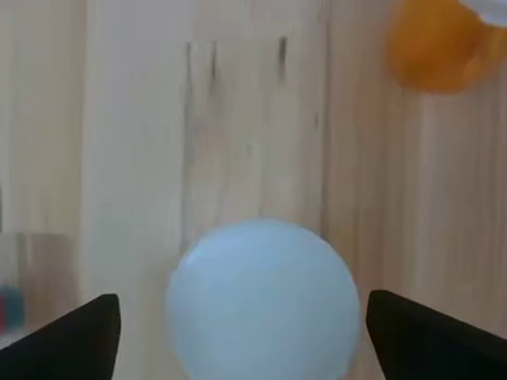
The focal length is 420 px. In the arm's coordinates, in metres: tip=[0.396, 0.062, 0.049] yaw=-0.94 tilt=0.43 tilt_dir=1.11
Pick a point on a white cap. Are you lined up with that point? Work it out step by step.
White cap: pixel (263, 315)
Spot straight below the gripper: (241, 311)
Offset right in the picture ≈ 0.008 m
Offset up in the picture ≈ 0.002 m
Picture right, in the arm's axes = (cos(yaw), sin(yaw)) = (cos(-0.94), sin(-0.94)) = (0.590, -0.808)
Picture up, in the arm's axes = (-sin(yaw), cos(yaw)) = (0.808, 0.590)
Move = offset right · picture right + offset up · picture up = 0.008 · (0.590, -0.808) + 0.002 · (0.808, 0.590) = (0.006, -0.005) m
Goal = tip + move = (0.396, 0.062) + (0.006, -0.005) = (0.402, 0.057) m
Length of the move = √(0.006² + (-0.005)²) = 0.008 m
Lined up (within 0.02 m)? 0.008 < 0.02, so yes
